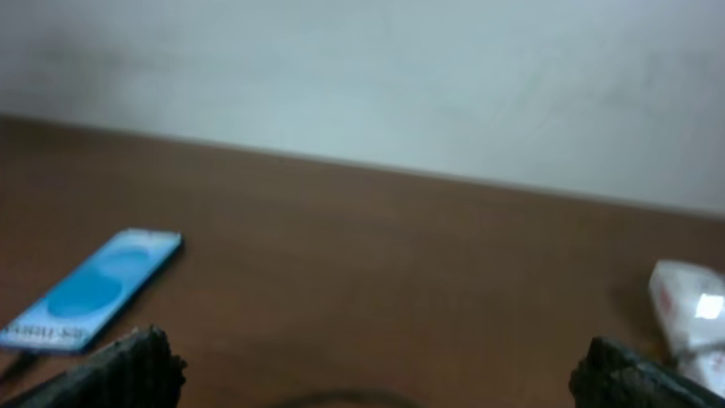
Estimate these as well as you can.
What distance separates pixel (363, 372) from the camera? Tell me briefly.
Approximately 31.7 centimetres.
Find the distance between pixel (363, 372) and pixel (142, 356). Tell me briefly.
25.4 centimetres
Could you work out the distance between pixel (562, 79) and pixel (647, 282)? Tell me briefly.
About 26.3 centimetres.
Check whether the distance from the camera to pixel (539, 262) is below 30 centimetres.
No.
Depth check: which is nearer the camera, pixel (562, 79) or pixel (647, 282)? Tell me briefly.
Pixel (647, 282), by the look of it.
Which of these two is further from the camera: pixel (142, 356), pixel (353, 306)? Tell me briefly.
Pixel (353, 306) is further.
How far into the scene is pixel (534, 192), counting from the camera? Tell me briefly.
About 58.8 centimetres from the camera.
